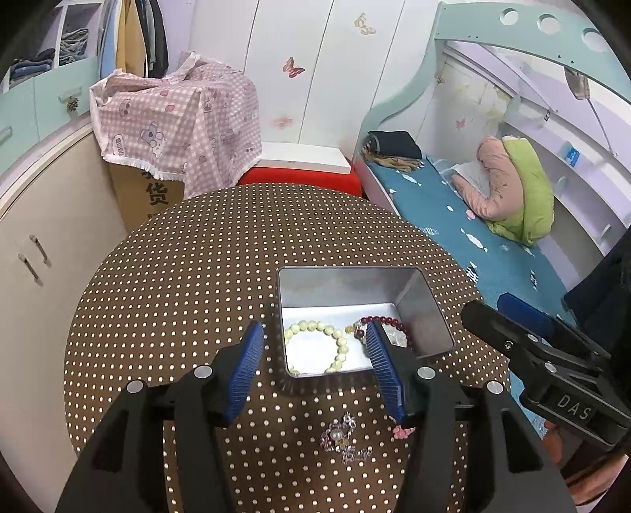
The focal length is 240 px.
**Question:** I want the one farther from the camera, the surface at [312, 381] or the surface at [319, 95].
**Answer:** the surface at [319, 95]

**Question:** I want the one farther from the camera, the surface at [413, 265] or the surface at [392, 159].
**Answer:** the surface at [392, 159]

**Question:** I want the one farther from the camera, the surface at [291, 64] or the surface at [284, 279].
**Answer:** the surface at [291, 64]

**Question:** What distance is the surface at [120, 348] from the camera at?
**Answer:** 179 millimetres

**Question:** How far is the surface at [392, 159] away from the surface at [284, 279]?
**Answer:** 1335 millimetres

